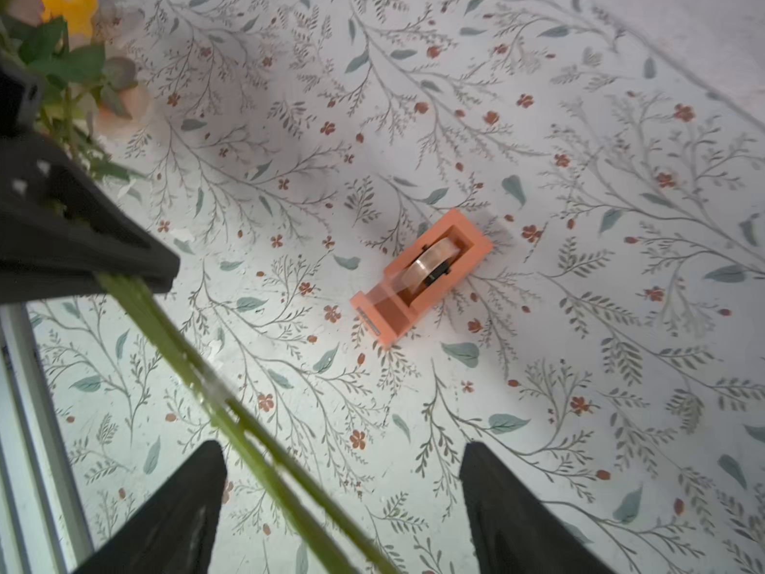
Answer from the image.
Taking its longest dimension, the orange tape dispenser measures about 113 mm.
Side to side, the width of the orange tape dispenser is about 45 mm.
